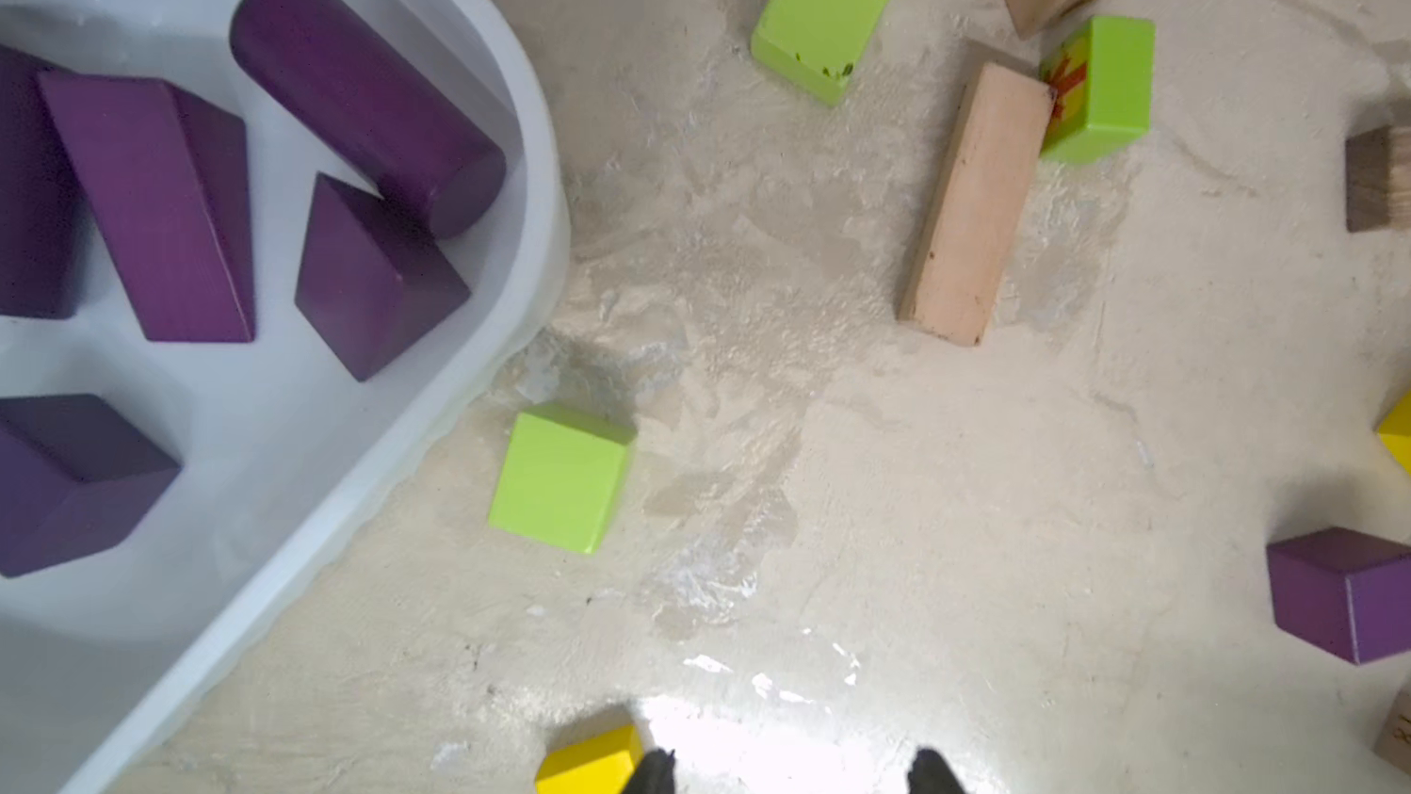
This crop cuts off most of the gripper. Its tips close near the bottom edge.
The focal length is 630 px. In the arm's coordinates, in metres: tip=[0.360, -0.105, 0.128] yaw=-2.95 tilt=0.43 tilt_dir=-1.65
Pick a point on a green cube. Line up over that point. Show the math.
Green cube: at (563, 476)
Going straight down, the gripper lands at: (754, 566)
Error right in the image ≈ -0.051 m
Error up in the image ≈ 0.033 m
Image right, in the arm's axes = (cos(yaw), sin(yaw)) = (cos(-2.95), sin(-2.95)) = (-0.982, -0.190)
Image up, in the arm's axes = (-sin(yaw), cos(yaw)) = (0.190, -0.982)
Move = error right · image right + error up · image up = -0.051 · (-0.982, -0.190) + 0.033 · (0.190, -0.982) = (0.056, -0.023) m
New position = tip + move = (0.360, -0.105) + (0.056, -0.023) = (0.416, -0.128) m
Distance to move = √(0.056² + (-0.023)²) = 0.061 m
Lined up before the move (within 0.02 m)? 0.061 ≥ 0.02, so no
